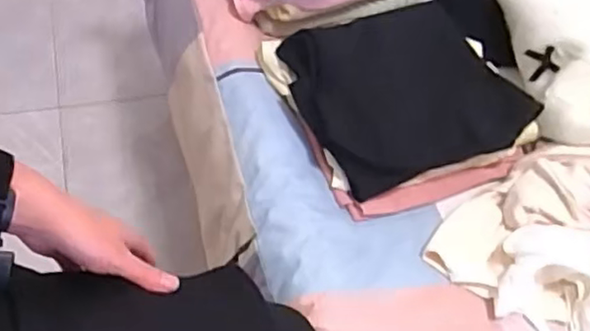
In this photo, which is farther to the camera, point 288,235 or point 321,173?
point 321,173

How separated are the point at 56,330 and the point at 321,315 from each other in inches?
10.10

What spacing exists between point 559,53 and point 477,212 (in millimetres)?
223

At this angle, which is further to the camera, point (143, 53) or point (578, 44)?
point (143, 53)

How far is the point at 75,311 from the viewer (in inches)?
18.14

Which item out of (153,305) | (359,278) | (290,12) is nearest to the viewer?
(153,305)

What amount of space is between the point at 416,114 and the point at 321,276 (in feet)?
0.76

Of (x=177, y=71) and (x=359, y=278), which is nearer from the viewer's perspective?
(x=359, y=278)

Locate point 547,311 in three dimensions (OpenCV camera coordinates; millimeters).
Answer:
(258, 151, 687)

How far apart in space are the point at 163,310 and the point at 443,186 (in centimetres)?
39.5

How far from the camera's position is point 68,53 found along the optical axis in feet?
4.15

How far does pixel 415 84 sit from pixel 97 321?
476 millimetres

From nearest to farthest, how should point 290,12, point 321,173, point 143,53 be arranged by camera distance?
1. point 321,173
2. point 290,12
3. point 143,53

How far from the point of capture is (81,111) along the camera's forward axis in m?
1.15

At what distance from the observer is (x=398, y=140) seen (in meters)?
0.72

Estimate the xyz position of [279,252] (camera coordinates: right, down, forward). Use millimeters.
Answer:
(-18, 89, 644)

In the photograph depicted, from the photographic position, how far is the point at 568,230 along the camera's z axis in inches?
27.73

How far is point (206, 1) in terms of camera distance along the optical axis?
824 mm

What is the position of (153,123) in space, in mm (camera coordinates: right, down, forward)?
(-307, -91, 1311)

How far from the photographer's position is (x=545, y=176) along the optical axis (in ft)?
2.40

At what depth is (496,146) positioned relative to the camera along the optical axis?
2.409ft

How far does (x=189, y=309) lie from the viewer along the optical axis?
19.66 inches

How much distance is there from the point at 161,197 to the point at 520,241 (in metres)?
0.65
